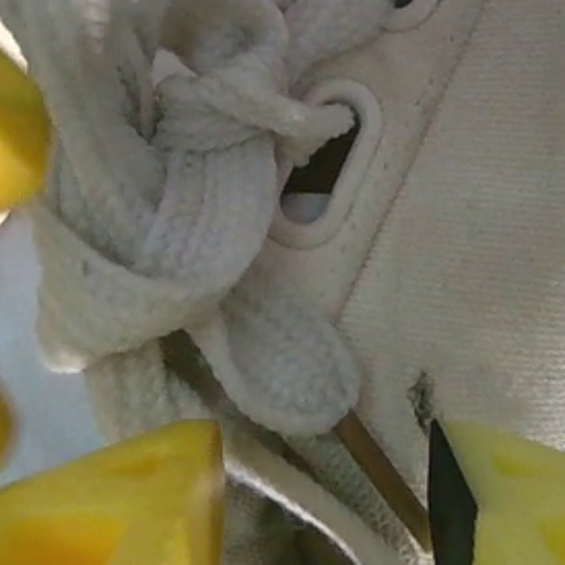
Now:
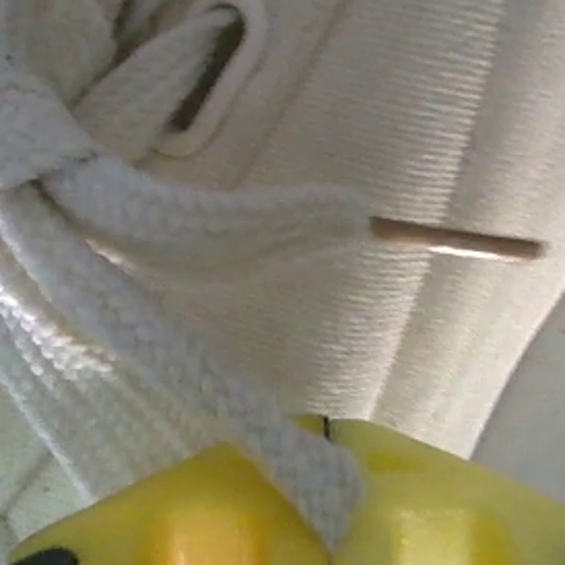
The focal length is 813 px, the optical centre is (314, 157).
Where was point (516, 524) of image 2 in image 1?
on the gripper
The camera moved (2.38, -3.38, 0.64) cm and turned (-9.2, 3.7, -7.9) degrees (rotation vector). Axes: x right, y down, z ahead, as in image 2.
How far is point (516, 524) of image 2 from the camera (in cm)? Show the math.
Same point in image 1: it moves with the camera, so can't triangulate
Estimated depth: about 6.8 cm
